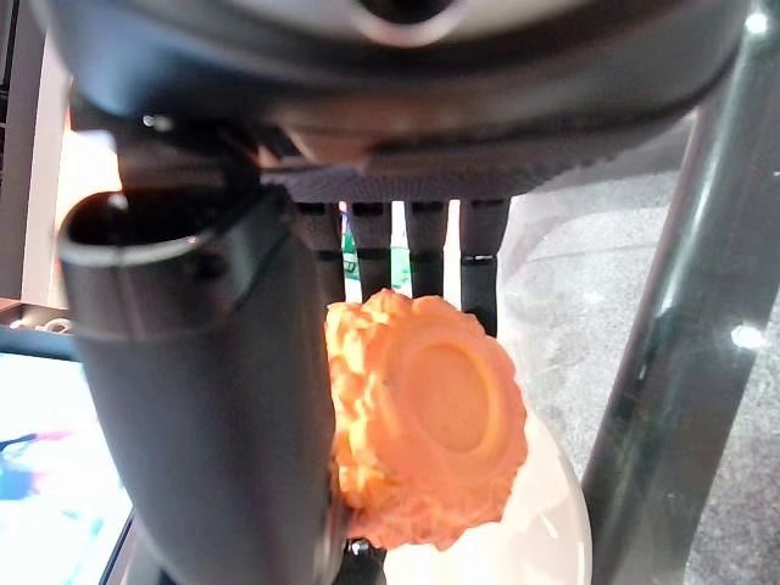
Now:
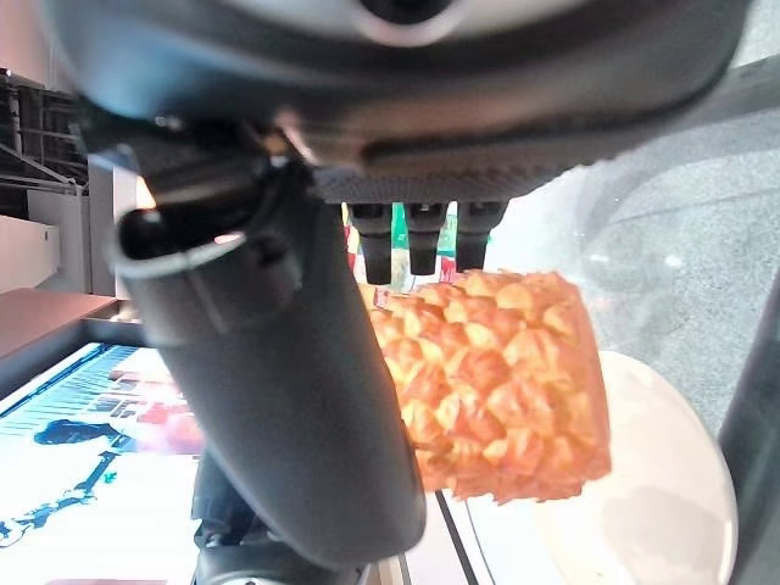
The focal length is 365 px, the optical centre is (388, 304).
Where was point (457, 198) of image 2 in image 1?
on the gripper
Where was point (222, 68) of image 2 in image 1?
on the gripper
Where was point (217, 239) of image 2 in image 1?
moved
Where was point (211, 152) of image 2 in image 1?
on the gripper
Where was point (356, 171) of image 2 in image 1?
on the gripper
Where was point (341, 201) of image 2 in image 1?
on the gripper
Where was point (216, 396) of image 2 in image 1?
on the gripper
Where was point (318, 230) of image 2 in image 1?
on the gripper
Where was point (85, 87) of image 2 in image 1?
on the gripper
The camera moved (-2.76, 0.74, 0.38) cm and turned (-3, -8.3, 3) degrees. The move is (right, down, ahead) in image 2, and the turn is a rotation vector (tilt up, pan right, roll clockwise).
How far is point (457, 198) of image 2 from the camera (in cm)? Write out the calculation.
In image 1: it moves with the camera, so can't triangulate
Depth by eye ≈ 8.0 cm
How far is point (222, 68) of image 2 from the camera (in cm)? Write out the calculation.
In image 1: it moves with the camera, so can't triangulate
Depth by eye ≈ 4.4 cm
